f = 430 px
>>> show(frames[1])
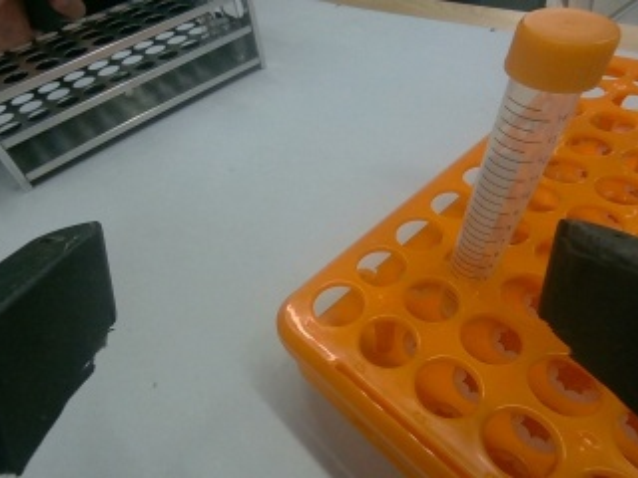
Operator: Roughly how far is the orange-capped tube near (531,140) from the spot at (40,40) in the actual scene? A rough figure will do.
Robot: 0.40 m.
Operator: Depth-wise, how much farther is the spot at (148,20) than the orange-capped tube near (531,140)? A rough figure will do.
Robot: 0.24 m.
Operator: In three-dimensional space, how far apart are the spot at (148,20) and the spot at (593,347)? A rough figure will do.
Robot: 0.39 m.
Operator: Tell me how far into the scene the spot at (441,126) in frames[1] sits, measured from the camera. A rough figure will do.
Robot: 0.31 m.
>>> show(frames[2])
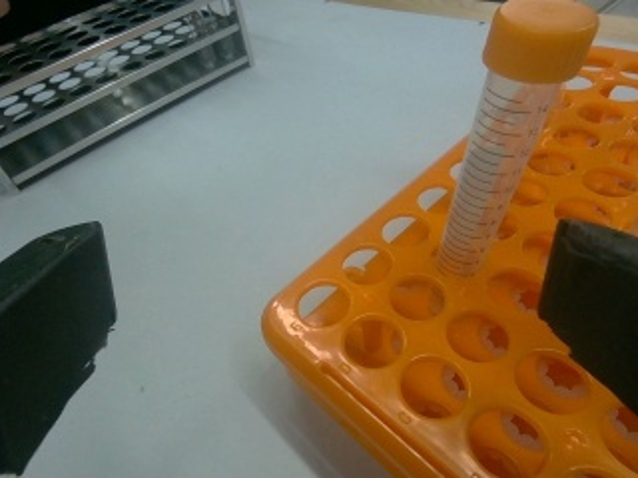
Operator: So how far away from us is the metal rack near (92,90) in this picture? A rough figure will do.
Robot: 0.33 m.
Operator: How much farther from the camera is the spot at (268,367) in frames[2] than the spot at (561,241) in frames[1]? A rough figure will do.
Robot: 0.11 m.
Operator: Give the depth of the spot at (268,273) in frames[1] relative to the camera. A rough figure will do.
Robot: 0.23 m.
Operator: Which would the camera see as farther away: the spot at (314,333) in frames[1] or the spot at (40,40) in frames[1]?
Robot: The spot at (40,40) in frames[1].
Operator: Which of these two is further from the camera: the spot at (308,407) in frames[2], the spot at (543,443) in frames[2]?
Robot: The spot at (308,407) in frames[2].
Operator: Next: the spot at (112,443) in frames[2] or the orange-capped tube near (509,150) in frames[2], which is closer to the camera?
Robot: The orange-capped tube near (509,150) in frames[2].
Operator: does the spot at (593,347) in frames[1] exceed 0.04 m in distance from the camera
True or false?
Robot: True.
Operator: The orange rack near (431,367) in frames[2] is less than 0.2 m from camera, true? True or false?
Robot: True.
